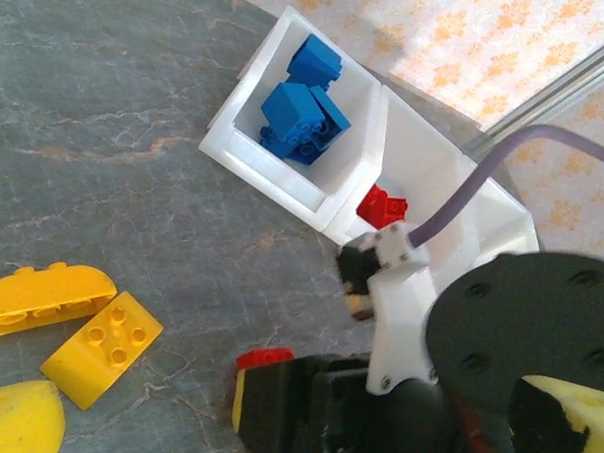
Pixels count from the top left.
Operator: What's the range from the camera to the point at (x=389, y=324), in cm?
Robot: Roughly 20.6 cm.
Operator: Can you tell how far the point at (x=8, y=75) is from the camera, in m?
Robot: Roughly 0.298 m.
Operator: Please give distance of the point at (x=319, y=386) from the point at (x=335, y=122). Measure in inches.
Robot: Roughly 10.3 in.
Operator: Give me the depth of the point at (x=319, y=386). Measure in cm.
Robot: Roughly 19.5 cm.
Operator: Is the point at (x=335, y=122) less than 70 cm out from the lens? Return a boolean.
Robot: True
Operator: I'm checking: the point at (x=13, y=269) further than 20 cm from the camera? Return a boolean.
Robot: True
